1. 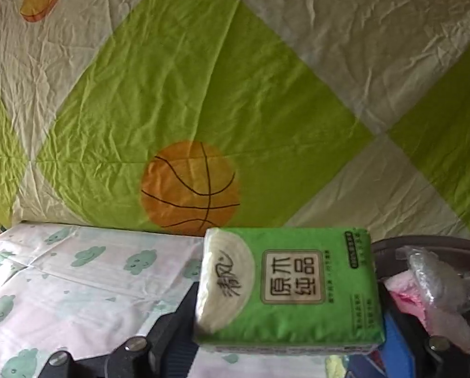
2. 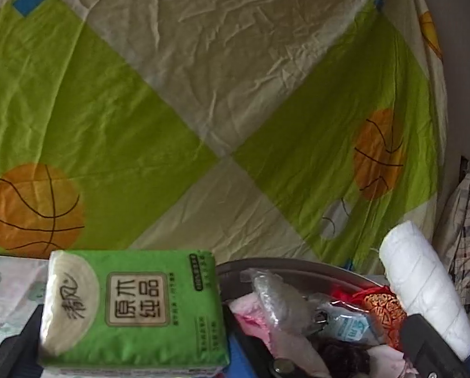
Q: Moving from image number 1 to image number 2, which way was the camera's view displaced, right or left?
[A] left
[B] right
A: [B]
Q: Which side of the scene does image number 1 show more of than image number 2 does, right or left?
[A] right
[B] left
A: [B]
